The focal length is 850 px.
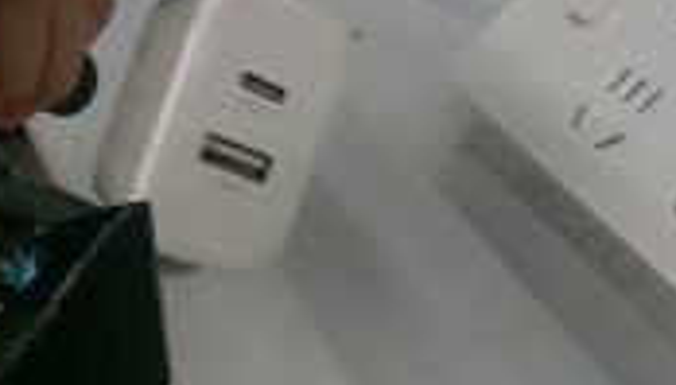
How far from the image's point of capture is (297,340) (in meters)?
0.285

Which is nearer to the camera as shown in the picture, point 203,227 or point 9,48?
point 203,227

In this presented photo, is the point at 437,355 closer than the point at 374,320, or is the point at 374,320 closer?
the point at 437,355

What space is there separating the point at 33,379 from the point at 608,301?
177 mm

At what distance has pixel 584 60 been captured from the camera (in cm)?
23.3

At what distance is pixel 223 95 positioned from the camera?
0.143 meters

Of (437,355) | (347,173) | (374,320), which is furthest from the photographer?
(347,173)

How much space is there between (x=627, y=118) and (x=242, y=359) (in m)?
0.157

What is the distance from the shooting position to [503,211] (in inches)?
10.28

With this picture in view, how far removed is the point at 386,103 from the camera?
321mm

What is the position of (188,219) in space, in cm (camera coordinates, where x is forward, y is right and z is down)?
(14.2, -2.5, 0.5)

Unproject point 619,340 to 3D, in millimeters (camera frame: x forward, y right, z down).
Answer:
(215, 74, 39)

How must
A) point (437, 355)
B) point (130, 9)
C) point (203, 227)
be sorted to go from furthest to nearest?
point (130, 9)
point (437, 355)
point (203, 227)

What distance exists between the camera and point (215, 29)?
142 mm

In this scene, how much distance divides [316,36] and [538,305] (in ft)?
0.398

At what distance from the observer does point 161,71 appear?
148mm

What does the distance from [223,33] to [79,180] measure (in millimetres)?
309

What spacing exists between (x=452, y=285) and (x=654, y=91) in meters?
0.083

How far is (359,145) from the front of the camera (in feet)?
1.047

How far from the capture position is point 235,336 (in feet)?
1.003

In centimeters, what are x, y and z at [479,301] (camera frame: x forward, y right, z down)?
(24.9, 4.3, 3.3)

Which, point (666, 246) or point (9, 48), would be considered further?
point (9, 48)

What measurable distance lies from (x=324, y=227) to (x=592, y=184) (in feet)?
0.388
